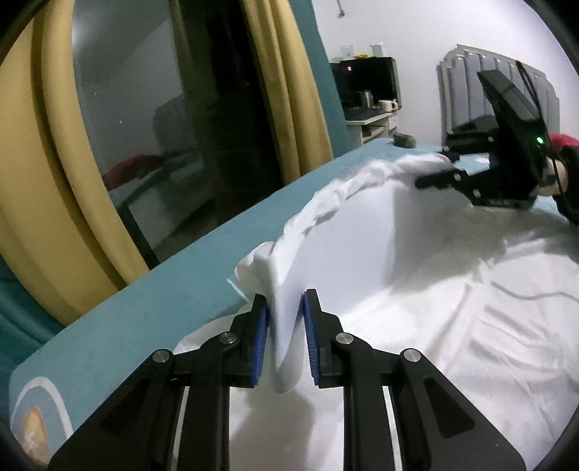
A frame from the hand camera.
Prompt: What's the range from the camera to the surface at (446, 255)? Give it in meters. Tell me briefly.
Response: The camera is 0.179 metres from the surface at (446, 255).

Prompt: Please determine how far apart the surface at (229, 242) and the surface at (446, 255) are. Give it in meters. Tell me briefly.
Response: Around 0.275 metres.

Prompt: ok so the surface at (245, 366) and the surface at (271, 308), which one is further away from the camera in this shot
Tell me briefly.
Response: The surface at (271, 308), it's more distant.

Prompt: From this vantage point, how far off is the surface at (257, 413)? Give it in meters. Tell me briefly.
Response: 0.119 metres from the camera.

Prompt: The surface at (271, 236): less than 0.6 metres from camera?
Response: yes

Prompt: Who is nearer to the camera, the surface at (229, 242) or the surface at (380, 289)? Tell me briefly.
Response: The surface at (380, 289), I think.

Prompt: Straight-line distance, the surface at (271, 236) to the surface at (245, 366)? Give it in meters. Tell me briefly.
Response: My estimate is 0.243 metres.

